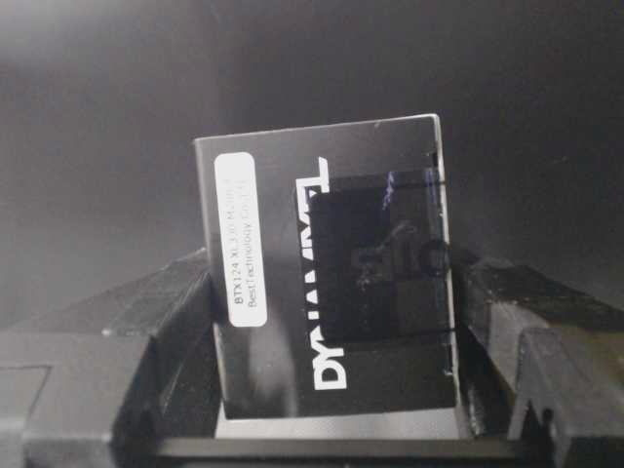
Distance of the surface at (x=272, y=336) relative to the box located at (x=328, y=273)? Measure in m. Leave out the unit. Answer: 0.017
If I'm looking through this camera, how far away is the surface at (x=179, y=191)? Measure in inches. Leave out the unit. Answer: 8.7
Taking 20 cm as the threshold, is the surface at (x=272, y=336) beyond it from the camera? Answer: No.
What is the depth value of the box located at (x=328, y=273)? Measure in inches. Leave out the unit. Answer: 5.0
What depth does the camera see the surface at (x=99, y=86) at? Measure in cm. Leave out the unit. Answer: 22.0
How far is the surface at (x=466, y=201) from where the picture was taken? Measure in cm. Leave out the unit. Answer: 21.1
